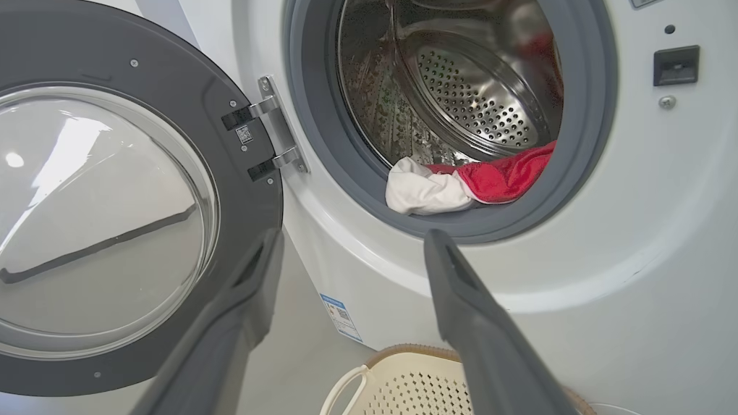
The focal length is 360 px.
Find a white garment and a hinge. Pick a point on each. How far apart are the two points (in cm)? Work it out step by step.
White garment: pixel (425, 192), depth ≈ 41.3 cm
Hinge: pixel (267, 107), depth ≈ 44.5 cm
Difference in the image plane ≈ 21.7 cm
Depth difference = 44.5 - 41.3 = 3.2 cm
Distance = √(difference in the image plane² + depth difference²) = √(21.7² + 3.2²) = 21.9 cm
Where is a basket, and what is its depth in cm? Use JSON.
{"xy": [409, 408], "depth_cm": 48.0}
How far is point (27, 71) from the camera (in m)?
0.34
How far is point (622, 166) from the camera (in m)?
0.24
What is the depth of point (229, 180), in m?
0.44
